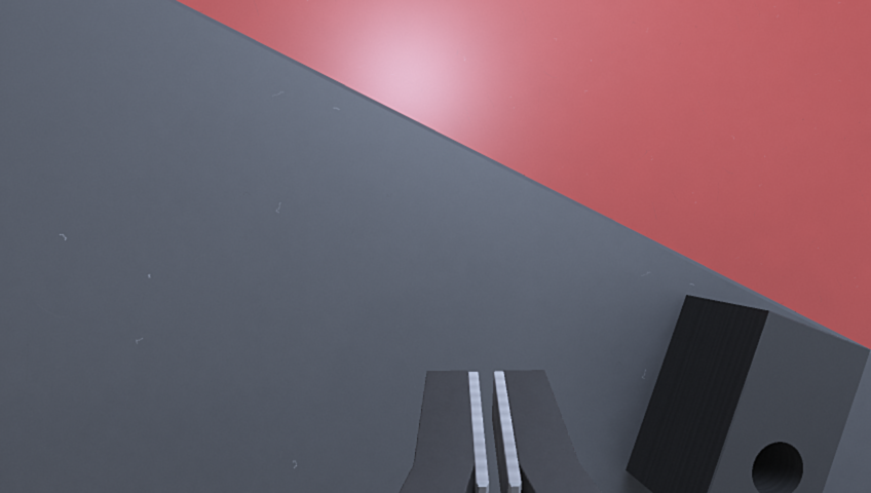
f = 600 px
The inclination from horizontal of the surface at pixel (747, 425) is 0°.
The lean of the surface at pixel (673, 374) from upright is 0°.
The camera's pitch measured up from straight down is 10°.
